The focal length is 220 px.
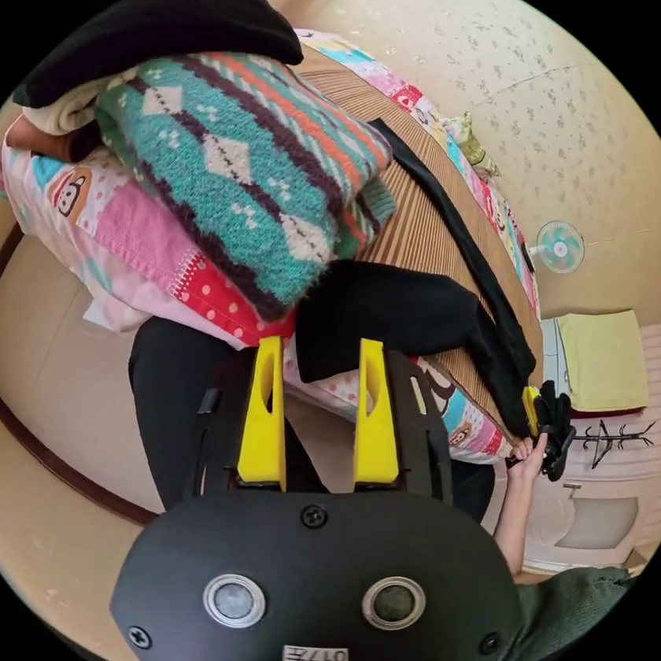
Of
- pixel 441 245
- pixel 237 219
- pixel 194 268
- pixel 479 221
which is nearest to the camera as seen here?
pixel 237 219

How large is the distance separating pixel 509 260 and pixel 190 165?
3.861 feet

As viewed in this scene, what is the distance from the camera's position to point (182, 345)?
169 millimetres

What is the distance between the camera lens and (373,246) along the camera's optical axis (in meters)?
0.278

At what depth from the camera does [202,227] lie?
11.3cm

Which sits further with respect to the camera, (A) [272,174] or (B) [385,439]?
(A) [272,174]

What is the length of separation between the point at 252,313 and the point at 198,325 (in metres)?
0.051

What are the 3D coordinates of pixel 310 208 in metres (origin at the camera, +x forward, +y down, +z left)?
(0.140, -0.084, 0.013)

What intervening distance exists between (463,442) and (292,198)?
494 millimetres

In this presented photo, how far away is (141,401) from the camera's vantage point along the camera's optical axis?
0.497ft

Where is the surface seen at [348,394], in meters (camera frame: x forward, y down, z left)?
(0.242, 0.072, -0.021)

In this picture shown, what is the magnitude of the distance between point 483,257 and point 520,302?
513 millimetres

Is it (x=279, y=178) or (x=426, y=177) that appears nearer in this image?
(x=279, y=178)

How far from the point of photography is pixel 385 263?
285 mm

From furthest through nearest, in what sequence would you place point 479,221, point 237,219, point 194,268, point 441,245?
1. point 479,221
2. point 441,245
3. point 194,268
4. point 237,219

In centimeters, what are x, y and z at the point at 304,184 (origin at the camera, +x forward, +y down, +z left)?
(13.8, -10.3, 1.8)

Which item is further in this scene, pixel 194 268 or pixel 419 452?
pixel 194 268

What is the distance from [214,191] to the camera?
109mm

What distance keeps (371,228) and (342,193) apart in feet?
0.299

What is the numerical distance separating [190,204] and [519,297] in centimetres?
118.0

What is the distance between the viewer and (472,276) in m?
0.485

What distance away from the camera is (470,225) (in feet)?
1.841

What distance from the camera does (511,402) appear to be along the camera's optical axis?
453mm
